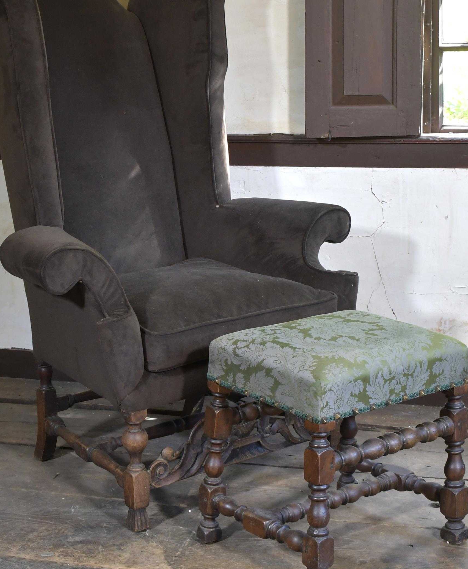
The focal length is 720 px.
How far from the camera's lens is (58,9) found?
2.10 m

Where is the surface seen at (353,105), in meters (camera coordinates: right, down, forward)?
(0.40, -0.60, 2.40)

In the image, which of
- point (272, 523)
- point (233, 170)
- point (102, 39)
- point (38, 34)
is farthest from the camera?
point (233, 170)

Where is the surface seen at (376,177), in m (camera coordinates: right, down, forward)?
(0.49, -0.37, 2.47)

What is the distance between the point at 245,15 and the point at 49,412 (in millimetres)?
1484

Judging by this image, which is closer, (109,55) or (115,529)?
(115,529)

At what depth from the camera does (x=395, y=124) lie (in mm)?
2387

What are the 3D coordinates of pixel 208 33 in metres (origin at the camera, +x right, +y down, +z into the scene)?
(-0.08, -0.75, 2.12)

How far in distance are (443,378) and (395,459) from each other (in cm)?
63

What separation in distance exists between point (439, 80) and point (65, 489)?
1.81m

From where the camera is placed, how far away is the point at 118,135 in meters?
2.17

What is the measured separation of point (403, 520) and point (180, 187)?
1179mm

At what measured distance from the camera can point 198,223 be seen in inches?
88.0

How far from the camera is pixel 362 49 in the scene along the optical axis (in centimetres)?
237

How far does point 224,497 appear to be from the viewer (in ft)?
5.27

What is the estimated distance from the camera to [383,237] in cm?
251

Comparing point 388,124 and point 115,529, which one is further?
point 388,124

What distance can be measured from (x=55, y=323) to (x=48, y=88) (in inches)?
24.2

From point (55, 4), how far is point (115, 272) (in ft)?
2.75

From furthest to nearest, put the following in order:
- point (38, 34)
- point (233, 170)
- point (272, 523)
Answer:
1. point (233, 170)
2. point (38, 34)
3. point (272, 523)

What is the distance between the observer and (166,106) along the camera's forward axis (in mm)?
2274

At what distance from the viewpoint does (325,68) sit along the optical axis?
2.40 meters

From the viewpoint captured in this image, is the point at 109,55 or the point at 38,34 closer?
the point at 38,34
